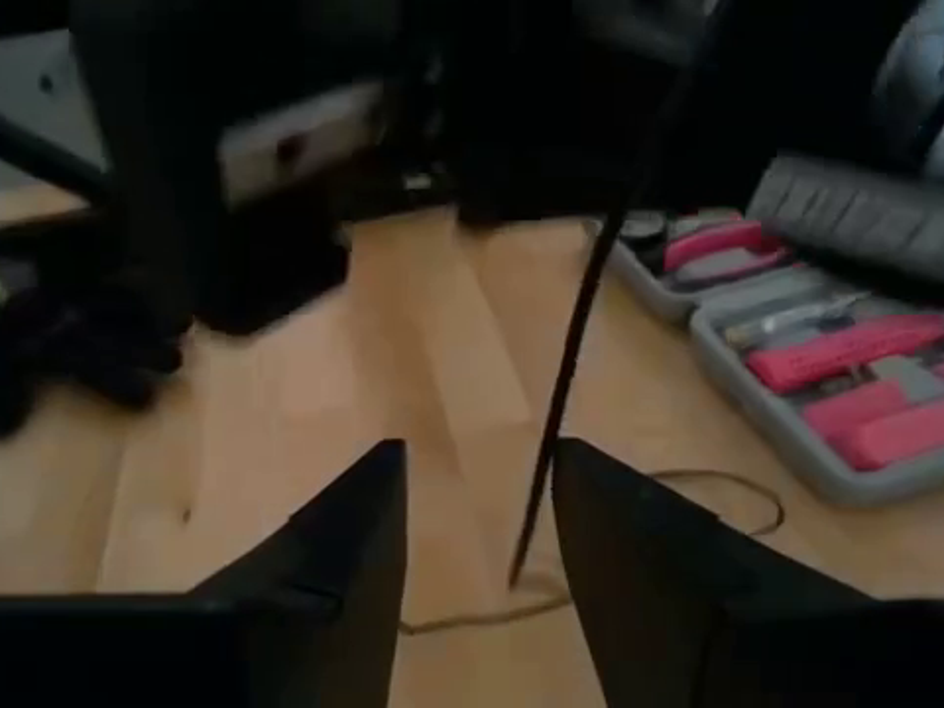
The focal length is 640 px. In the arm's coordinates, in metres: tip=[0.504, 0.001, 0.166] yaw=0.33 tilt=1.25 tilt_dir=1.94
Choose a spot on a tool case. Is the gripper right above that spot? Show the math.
Tool case: at (889, 390)
Spot straight below the gripper: below the image
Gap right in the image ≈ 0.185 m
Gap up in the image ≈ 0.140 m
Image right, in the arm's axes = (cos(yaw), sin(yaw)) = (cos(0.33), sin(0.33)) = (0.946, 0.324)
Image up, in the arm's axes = (-sin(yaw), cos(yaw)) = (-0.324, 0.946)
Move = gap right × image right + gap up × image up = 0.185 × (0.946, 0.324) + 0.140 × (-0.324, 0.946) = (0.130, 0.192) m
New position = tip + move = (0.504, 0.001) + (0.130, 0.192) = (0.634, 0.193) m
Distance to move = √(0.130² + 0.192²) = 0.232 m
Lined up (within 0.02 m)? 0.232 ≥ 0.02, so no
